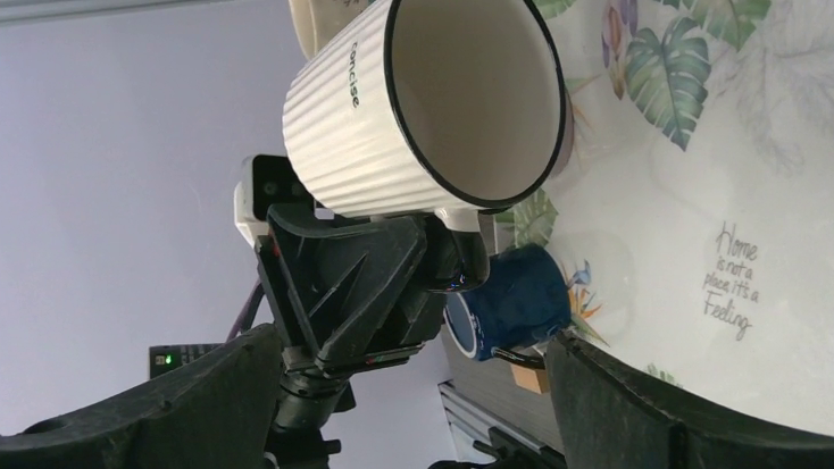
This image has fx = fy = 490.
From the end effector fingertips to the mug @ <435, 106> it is 104mm.
